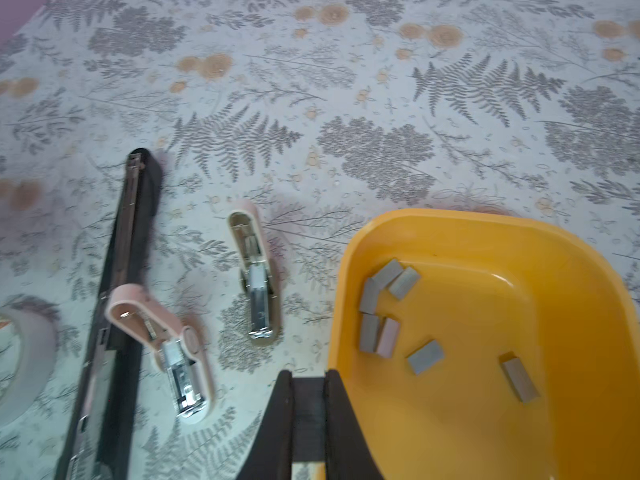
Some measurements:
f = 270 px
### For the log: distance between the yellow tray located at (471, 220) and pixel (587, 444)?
roughly 14.0 cm

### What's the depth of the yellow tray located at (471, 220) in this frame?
roughly 17.9 cm

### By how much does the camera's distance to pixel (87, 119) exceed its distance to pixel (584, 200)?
roughly 8.1 cm

